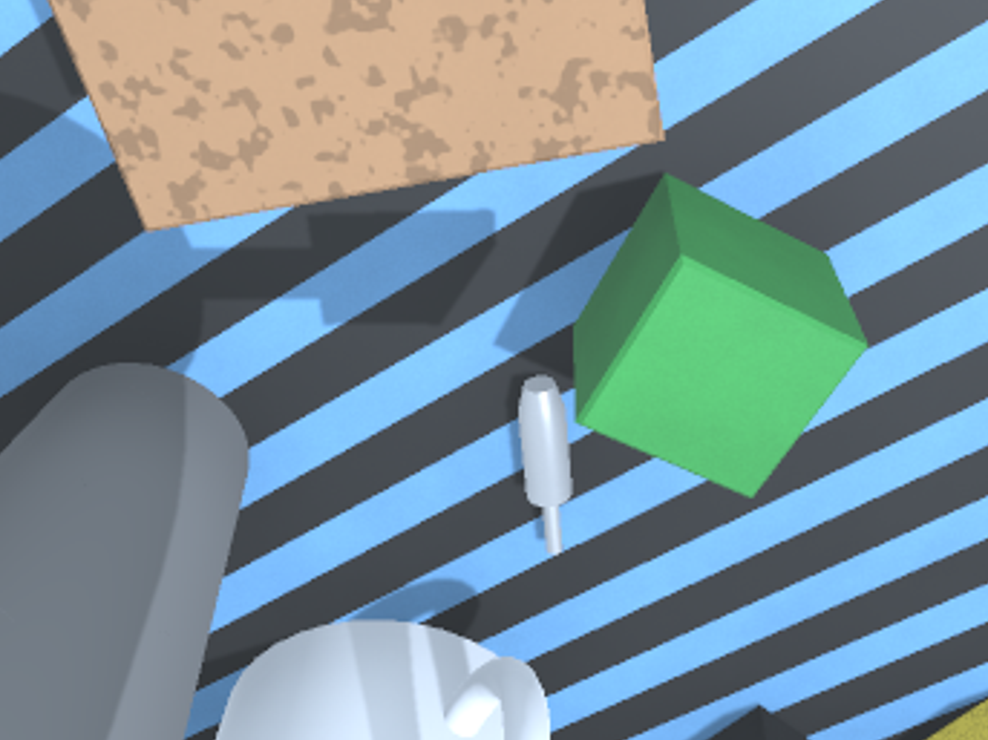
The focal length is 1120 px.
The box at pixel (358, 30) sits 7cm from the gripper's fingertips.
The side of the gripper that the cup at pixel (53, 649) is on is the left.
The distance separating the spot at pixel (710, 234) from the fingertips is 12cm.
